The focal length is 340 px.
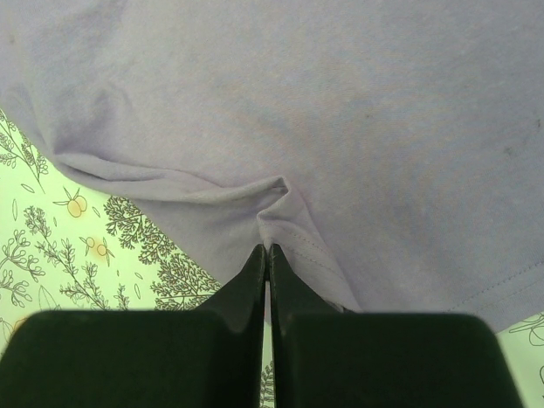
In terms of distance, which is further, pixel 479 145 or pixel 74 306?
pixel 74 306

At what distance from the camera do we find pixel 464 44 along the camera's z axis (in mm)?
142

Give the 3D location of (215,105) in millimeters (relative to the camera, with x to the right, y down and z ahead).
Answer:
(-29, -50, 173)

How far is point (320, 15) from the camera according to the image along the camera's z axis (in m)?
0.15

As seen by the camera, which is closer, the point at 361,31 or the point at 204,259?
the point at 361,31

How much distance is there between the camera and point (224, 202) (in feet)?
0.58

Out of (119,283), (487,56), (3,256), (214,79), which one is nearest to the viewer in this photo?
(487,56)

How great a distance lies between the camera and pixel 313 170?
163 millimetres

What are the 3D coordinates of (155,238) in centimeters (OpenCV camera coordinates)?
(-6.5, 2.0, 19.3)

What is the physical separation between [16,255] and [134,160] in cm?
11.3

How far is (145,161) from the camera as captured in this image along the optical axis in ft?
0.62

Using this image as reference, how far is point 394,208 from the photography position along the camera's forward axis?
15.6 cm

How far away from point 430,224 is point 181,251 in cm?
12.8

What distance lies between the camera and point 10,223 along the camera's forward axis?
0.719ft

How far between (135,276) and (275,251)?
10.6cm

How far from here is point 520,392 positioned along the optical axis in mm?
152

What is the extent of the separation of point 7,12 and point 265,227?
19.6 cm

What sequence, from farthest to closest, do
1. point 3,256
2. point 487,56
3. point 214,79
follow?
point 3,256 → point 214,79 → point 487,56

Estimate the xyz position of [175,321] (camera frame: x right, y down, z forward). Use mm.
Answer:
(-9, 12, 33)

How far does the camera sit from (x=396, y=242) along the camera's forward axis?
0.515 feet

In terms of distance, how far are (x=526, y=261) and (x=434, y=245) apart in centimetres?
3.7

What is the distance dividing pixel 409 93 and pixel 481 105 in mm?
29

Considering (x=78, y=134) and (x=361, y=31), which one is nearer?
(x=361, y=31)
